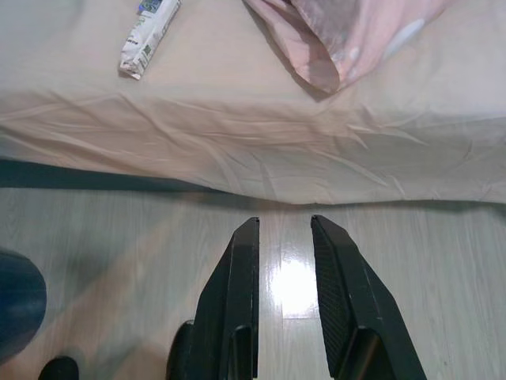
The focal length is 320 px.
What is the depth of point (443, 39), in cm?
45.5
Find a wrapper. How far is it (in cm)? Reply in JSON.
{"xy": [149, 36], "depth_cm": 39.1}
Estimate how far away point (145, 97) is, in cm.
38.3
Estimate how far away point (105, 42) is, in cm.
38.9
